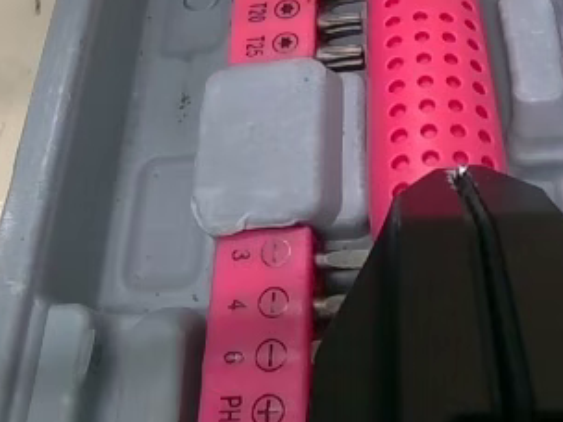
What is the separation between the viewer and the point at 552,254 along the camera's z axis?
0.07m

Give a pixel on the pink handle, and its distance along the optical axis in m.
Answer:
[419,30], 0.122 m

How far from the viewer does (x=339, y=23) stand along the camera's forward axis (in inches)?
5.29

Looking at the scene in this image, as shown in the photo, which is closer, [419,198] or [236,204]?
[419,198]

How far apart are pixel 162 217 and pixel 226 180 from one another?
2.3 cm

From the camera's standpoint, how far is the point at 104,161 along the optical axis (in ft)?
0.46

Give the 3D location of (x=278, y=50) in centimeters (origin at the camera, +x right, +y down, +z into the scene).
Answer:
(0.0, -2.9, 13.1)

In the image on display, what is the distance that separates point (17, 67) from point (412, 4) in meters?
0.10

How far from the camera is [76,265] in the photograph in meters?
0.13

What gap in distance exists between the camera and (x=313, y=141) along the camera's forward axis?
12.1 centimetres

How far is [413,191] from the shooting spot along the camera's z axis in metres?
0.09

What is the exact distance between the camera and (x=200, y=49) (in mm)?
152

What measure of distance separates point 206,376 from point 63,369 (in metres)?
0.02

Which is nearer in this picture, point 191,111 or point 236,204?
point 236,204

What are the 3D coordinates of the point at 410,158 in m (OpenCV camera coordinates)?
(0.020, -0.008, 0.113)

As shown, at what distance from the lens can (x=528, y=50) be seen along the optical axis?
0.12 m
